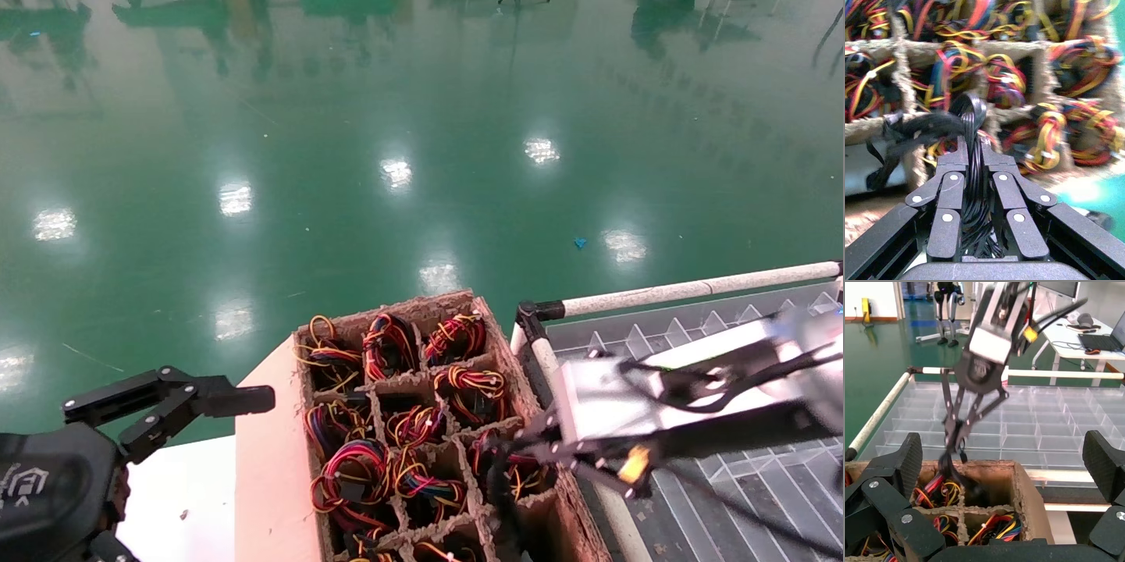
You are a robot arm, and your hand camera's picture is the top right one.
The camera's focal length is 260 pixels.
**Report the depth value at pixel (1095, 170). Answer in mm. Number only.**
338

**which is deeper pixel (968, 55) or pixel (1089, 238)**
pixel (968, 55)

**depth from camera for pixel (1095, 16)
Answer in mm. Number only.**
361

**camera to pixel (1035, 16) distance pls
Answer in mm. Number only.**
331

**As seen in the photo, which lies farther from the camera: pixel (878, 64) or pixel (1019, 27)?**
pixel (1019, 27)

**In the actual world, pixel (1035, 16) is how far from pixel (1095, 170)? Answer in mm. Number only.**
210

